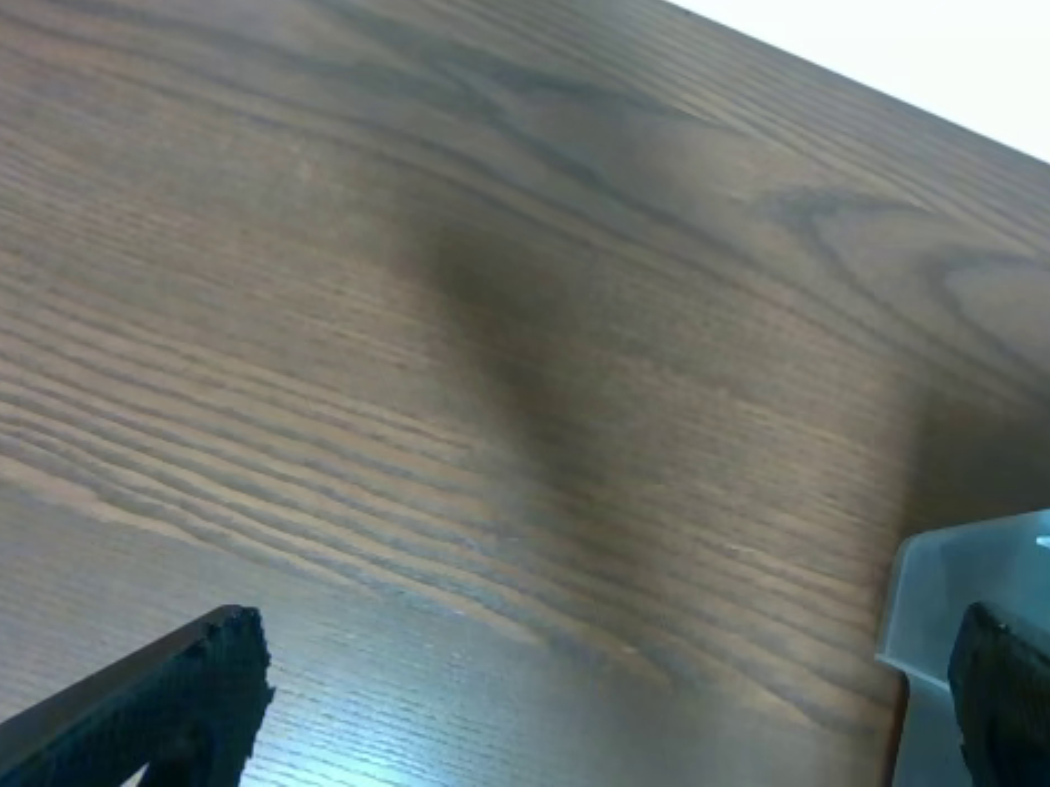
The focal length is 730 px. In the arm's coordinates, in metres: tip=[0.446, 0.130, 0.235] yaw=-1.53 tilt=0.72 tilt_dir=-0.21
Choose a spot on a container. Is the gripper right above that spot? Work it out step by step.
Container: pixel (1026, 563)
Spot straight below the gripper: (477, 588)
Gap right in the picture ≈ 0.196 m
Gap up in the picture ≈ 0.012 m
Picture right, in the arm's axes = (cos(yaw), sin(yaw)) = (cos(-1.53), sin(-1.53)) = (0.041, -0.999)
Picture up, in the arm's axes = (-sin(yaw), cos(yaw)) = (0.999, 0.041)
Move = gap right * picture right + gap up * picture up = 0.196 * (0.041, -0.999) + 0.012 * (0.999, 0.041) = (0.020, -0.195) m
New position = tip + move = (0.446, 0.130) + (0.020, -0.195) = (0.466, -0.065) m
Length of the move = sqrt(0.020^2 + (-0.195)^2) = 0.196 m
Lined up (within 0.02 m)? 0.196 >= 0.02, so no
